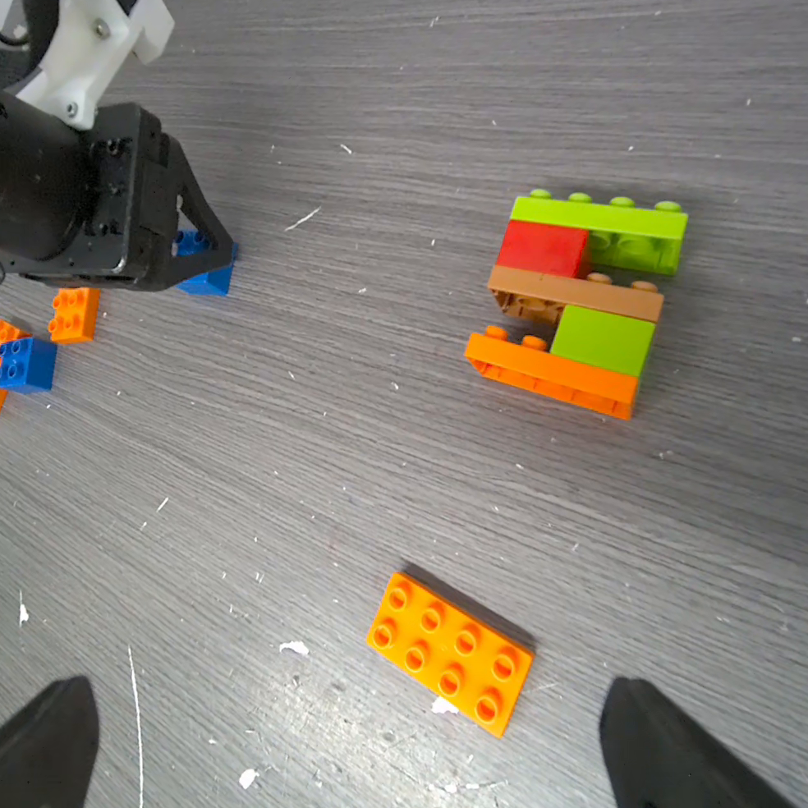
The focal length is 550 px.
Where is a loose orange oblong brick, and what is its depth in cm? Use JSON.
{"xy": [448, 654], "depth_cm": 22.6}
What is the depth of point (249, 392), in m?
0.313
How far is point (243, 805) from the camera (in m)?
0.263
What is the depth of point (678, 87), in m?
0.239
